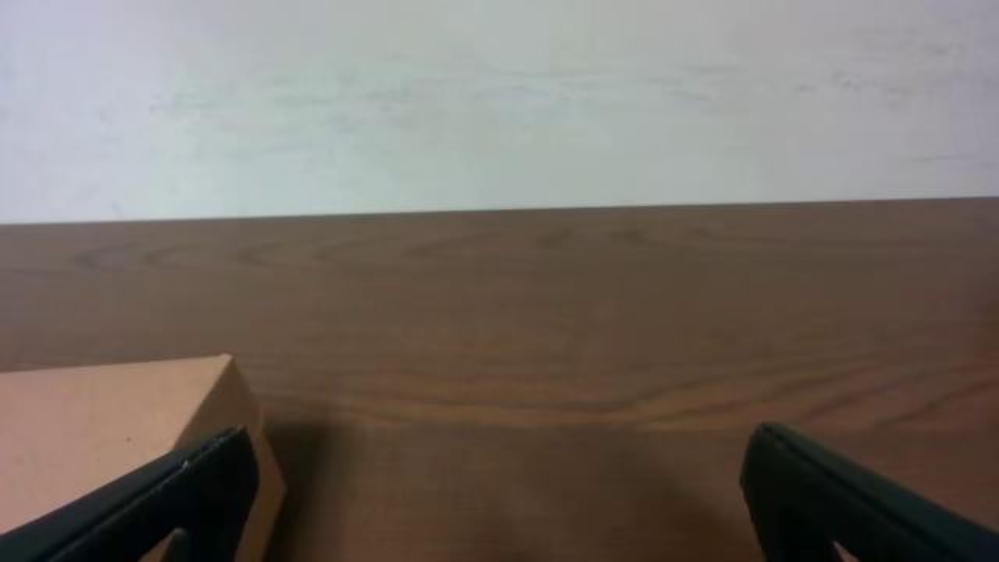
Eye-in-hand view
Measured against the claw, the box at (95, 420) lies left.
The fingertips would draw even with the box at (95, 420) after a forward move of 87 millimetres.
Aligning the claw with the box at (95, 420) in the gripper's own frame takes 161 millimetres to the left and 64 millimetres down.
